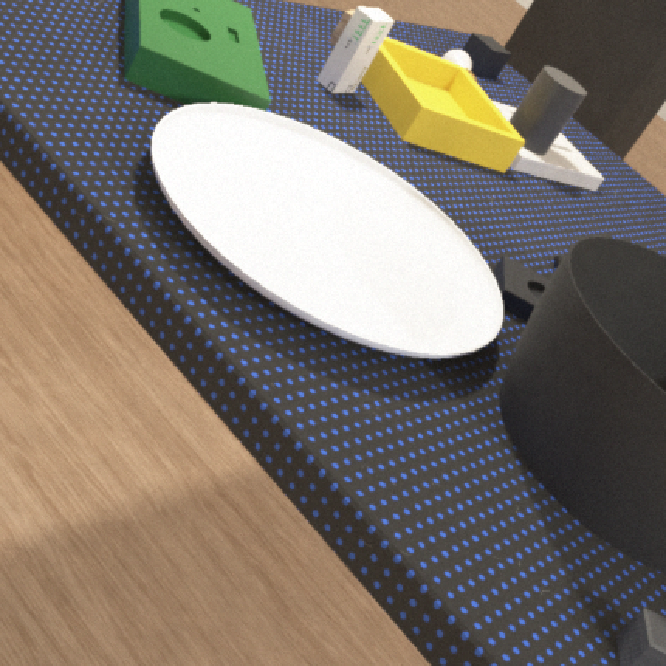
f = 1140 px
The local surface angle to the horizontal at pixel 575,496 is 76 degrees.
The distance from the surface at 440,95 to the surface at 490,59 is 16.6 cm.
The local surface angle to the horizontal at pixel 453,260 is 21 degrees.
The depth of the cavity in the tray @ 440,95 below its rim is 2.5 cm.
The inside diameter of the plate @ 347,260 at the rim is 24.5 cm.
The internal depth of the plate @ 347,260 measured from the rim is 1.5 cm.
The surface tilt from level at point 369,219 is 0 degrees.
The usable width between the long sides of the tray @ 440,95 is 10.1 cm.
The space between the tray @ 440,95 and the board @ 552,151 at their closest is 0.7 cm.
